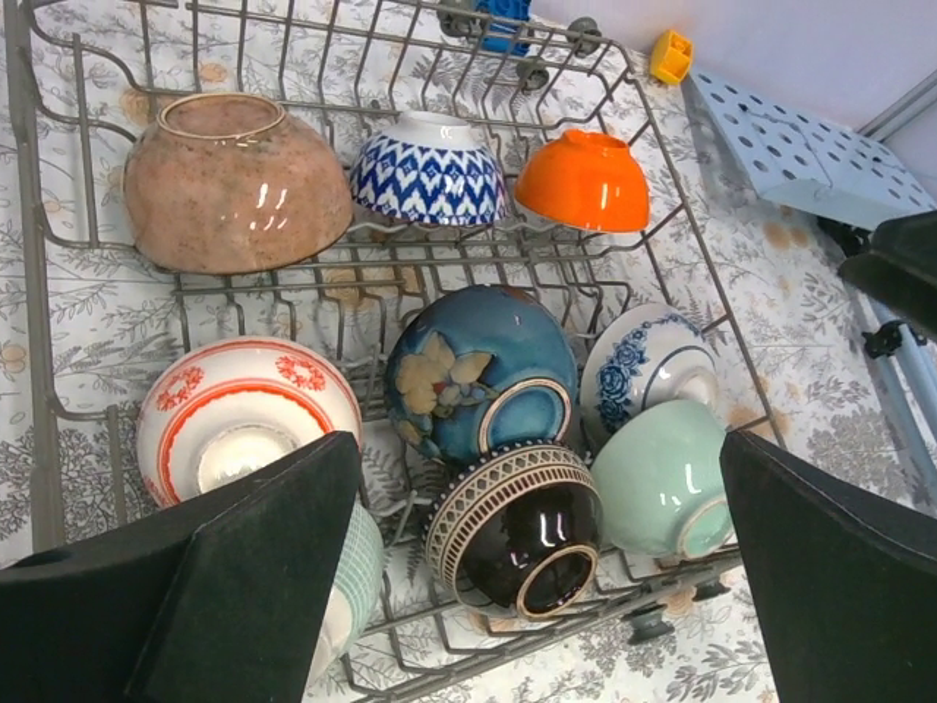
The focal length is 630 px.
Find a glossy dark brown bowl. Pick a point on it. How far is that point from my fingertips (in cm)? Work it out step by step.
Where the fingertips would meet: at (542, 437), depth ~ 14.9 cm
Glossy dark brown bowl: at (511, 538), depth ~ 33.0 cm
Ahead = object depth - fingertip depth = 33.0 - 14.9 = 18.1 cm
Right of the fingertips ~ -1.9 cm
Down from the fingertips ~ 7.5 cm
Straight-line distance = sqrt(ahead**2 + right**2 + down**2) = sqrt(18.1**2 + (-1.9)**2 + 7.5**2) = 19.7 cm
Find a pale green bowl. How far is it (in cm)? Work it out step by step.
Position in the image: (659, 462)
Edge pixels: (654, 408), (667, 557)
Span in the image = sqrt((667 - 654)**2 + (557 - 408)**2) = 150 px
Physical span ~ 9.4 cm
Depth = focal length * physical span / span in the image = 630 * 9.4 / 150 = 39.5 cm
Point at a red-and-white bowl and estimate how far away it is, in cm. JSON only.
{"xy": [249, 399], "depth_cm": 30.2}
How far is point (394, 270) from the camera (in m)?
0.471
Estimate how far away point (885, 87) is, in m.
0.874
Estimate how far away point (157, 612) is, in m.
0.072
